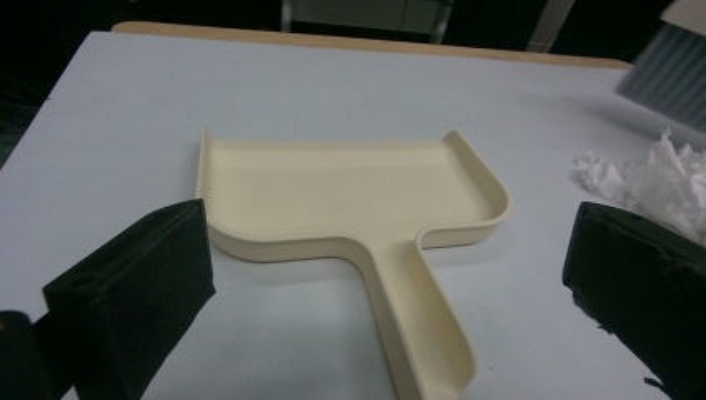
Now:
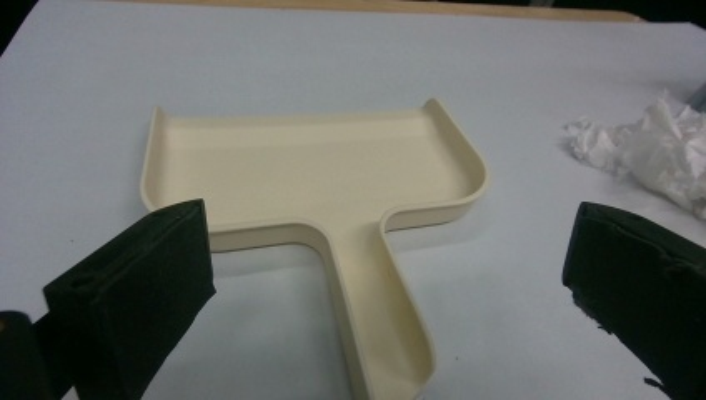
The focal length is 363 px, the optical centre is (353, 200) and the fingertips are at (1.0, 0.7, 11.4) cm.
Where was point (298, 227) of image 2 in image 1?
[340, 241]
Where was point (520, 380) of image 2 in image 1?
[550, 391]
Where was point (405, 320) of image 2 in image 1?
[443, 330]
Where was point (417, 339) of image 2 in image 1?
[456, 346]
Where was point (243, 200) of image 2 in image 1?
[285, 216]
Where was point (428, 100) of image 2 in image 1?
[449, 133]
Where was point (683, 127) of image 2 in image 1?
[686, 163]
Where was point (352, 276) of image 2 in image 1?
[394, 287]
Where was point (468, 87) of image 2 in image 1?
[483, 122]
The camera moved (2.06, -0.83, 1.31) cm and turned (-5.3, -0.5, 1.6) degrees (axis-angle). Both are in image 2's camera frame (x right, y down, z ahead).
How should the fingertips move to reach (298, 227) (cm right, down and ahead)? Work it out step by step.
Match in image 1: (340, 241)
Lens distortion: small
With the camera's turn undone = (340, 241) rotated by (5.3, 0.5, -1.6) degrees = (344, 208)
Shift in x = 344 − 298 = 46 px
Pixels from centre = 344 − 353 = -9 px
Depth = (focal length × move right − pixels from centre × move ahead) ÷ shift = (363 × 2.06 − (-9) × 1.31) ÷ 46 = (747.78 − (-11.79)) ÷ 46 = 759.57 ÷ 46 = 16.5 cm
Right of the camera = (x − centre x) × depth ÷ focal length = (298 − 353) × 16.5 ÷ 363 = -2.5 cm
Down from the camera = (y − centre y) × depth ÷ focal length = (227 − 200) × 16.5 ÷ 363 = 1.2 cm
Offset = (right, down, depth) − fingertips = (-2.5, 1.2, 16.5) − (1.0, 0.7, 11.4) = (-3.5, 0.5, 5.1) cm
Between the fingers? no
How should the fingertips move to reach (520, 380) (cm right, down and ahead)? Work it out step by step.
Match in image 1: (550, 391)
Lens distortion: small
With the camera's turn undone = (550, 391) rotated by (5.3, 0.5, -1.6) degrees = (550, 345)
Shift in y = 345 − 380 = -35 px
Pixels from centre = 345 − 200 = 145 px
Depth = (focal length × move down − pixels from centre × move ahead) ÷ shift = (363 × (-0.83) − 145 × 1.31) ÷ (-35) = (-301.29 − 189.95) ÷ (-35) = -491.24 ÷ (-35) = 14.0 cm
Right of the camera = (x − centre x) × depth ÷ focal length = (520 − 353) × 14.0 ÷ 363 = 6.4 cm
Down from the camera = (y − centre y) × depth ÷ focal length = (380 − 200) × 14.0 ÷ 363 = 6.9 cm
Offset = (right, down, depth) − fingertips = (6.4, 6.9, 14.0) − (1.0, 0.7, 11.4) = (5.4, 6.2, 2.6) cm
Between the fingers? no
